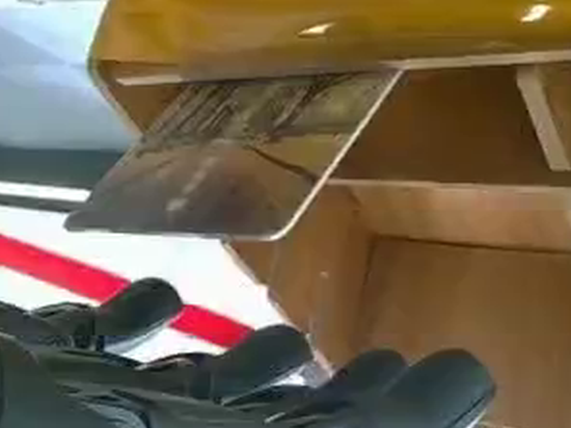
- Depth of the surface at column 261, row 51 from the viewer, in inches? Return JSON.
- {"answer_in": 6.1}
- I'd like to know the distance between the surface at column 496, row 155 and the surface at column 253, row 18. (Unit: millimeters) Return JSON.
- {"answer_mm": 52}
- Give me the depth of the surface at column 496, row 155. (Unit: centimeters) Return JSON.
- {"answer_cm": 15.3}
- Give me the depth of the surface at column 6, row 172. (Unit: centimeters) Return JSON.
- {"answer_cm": 430.7}
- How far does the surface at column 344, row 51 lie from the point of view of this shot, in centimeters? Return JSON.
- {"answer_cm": 14.3}
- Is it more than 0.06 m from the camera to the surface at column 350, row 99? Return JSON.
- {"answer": true}
